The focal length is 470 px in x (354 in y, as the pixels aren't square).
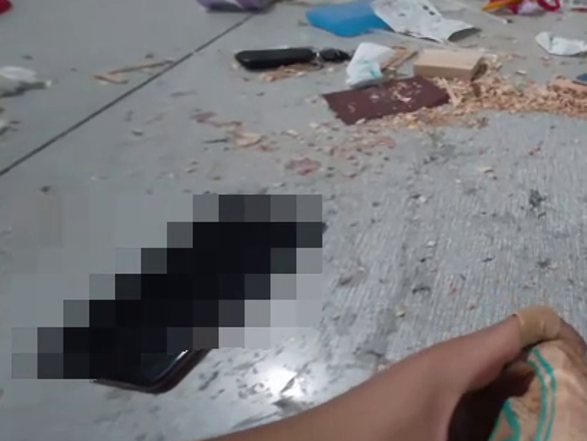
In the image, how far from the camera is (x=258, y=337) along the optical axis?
0.310 m

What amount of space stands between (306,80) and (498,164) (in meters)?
0.287

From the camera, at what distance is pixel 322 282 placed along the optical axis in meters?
0.332

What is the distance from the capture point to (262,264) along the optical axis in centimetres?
36.0

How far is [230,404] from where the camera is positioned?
280 millimetres

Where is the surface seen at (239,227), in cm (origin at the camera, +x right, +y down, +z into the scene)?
(-3.4, 0.7, 39.9)

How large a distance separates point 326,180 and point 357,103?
0.515 ft

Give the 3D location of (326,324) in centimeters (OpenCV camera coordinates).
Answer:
(1.7, 8.3, 30.2)

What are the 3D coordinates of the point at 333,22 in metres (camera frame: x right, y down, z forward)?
(0.052, -0.360, 0.710)

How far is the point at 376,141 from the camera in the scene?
1.522 ft

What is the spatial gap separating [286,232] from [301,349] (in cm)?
12.4

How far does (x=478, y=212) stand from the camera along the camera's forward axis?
0.345m

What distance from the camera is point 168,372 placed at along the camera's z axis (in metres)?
0.309

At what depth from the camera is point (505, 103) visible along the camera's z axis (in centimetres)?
47.3

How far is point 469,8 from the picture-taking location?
2.430ft

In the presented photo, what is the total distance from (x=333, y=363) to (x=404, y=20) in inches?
25.68
